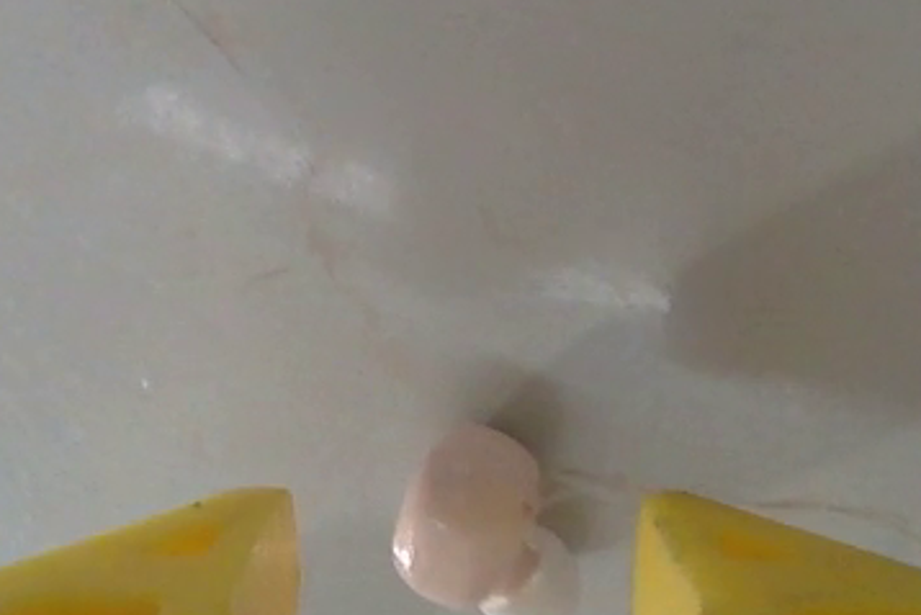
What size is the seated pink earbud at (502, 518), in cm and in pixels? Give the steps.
Physical size ≈ 1.7 cm
Endpoints: (470, 605), (527, 451)
Size in the image = √((527 - 470)² + (605 - 451)²) = 164 px
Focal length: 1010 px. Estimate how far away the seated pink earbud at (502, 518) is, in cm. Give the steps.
Distance = focal length × physical size / size in the image = 1010 × 1.7 / 164 = 10.5 cm
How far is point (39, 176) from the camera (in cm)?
11.8
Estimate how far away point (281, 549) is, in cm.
8.8
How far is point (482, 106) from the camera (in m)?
0.099
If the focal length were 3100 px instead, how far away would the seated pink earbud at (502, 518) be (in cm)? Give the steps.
Distance = focal length × physical size / size in the image = 3100 × 1.7 / 164 = 32.1 cm
